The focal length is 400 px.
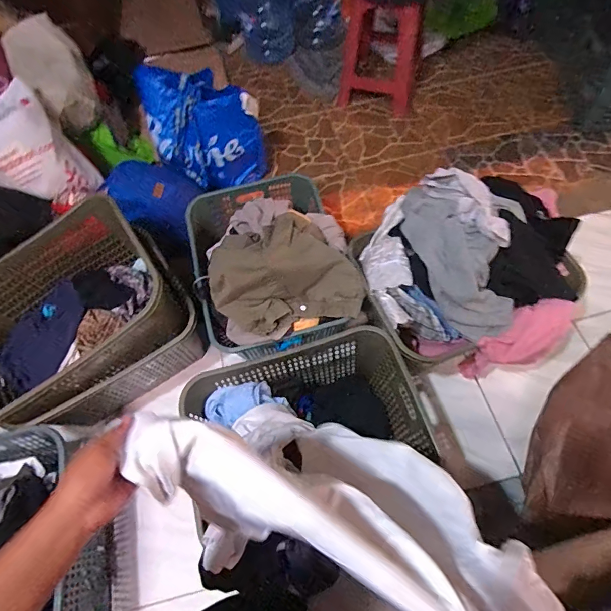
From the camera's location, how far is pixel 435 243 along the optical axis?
0.956m

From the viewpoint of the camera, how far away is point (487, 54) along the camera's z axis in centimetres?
193.2

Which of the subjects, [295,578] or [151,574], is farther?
[151,574]

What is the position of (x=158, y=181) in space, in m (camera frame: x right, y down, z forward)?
(-0.528, -0.445, 1.441)

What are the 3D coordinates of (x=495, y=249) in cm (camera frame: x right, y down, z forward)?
(46.2, -13.6, 97.4)

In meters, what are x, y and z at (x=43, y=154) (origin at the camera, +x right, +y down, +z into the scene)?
(-0.858, -0.496, 1.313)

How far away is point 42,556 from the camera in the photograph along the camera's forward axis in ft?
1.212

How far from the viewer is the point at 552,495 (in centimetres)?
82.1

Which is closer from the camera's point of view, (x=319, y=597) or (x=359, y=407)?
(x=319, y=597)

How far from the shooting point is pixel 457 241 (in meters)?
0.951

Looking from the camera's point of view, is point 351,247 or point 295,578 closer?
point 295,578

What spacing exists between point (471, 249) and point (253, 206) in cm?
58.6

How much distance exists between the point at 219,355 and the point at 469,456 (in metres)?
0.867

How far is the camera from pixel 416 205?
104.8cm

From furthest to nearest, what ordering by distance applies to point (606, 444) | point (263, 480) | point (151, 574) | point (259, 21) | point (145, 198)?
point (259, 21)
point (145, 198)
point (151, 574)
point (606, 444)
point (263, 480)

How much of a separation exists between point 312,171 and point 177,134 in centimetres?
56.1

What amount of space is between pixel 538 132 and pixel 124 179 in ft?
5.682

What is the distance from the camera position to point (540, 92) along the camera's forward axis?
186.7cm

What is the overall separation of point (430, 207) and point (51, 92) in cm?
125.1

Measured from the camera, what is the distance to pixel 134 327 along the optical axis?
0.960 meters

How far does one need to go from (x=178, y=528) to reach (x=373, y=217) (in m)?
1.240

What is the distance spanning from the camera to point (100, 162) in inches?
56.32

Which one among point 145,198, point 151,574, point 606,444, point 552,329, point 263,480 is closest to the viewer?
point 263,480
